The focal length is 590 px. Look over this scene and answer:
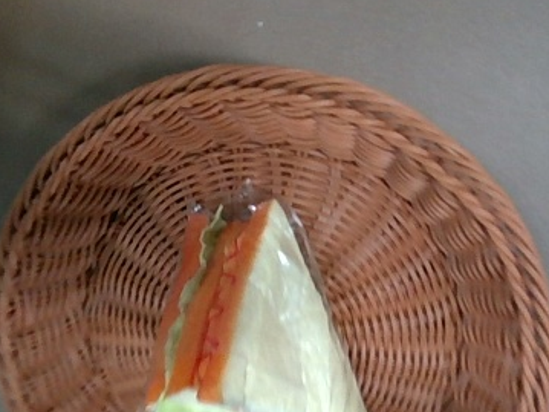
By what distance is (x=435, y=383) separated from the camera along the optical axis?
32.4 centimetres

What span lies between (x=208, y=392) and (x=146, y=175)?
6.02 inches

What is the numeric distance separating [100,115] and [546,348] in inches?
9.25

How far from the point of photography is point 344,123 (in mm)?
273

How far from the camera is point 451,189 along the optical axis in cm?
26.1

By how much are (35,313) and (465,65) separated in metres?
0.266

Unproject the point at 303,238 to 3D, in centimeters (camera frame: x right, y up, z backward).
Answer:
(1.5, -1.7, -30.9)

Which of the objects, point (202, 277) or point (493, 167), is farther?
point (493, 167)

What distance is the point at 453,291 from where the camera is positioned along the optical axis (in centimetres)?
31.9

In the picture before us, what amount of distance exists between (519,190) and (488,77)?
2.40 inches

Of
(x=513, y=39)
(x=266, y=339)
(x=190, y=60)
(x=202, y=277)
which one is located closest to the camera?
(x=266, y=339)

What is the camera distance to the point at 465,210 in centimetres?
26.7

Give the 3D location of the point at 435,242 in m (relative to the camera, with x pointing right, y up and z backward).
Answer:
(0.085, -0.020, -0.314)

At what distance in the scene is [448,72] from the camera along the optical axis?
30.8 centimetres

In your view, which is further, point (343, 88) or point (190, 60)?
point (190, 60)

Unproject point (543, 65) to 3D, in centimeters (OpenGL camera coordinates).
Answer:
(13.5, 7.0, -30.1)

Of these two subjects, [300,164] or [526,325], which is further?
[300,164]

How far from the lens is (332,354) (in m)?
0.285

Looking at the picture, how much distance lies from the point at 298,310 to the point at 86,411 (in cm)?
16.8

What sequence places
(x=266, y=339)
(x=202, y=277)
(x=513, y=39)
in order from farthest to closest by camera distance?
(x=513, y=39) → (x=202, y=277) → (x=266, y=339)

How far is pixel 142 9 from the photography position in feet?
1.072

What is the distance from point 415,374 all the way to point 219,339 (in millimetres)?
143

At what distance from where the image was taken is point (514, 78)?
11.97 inches
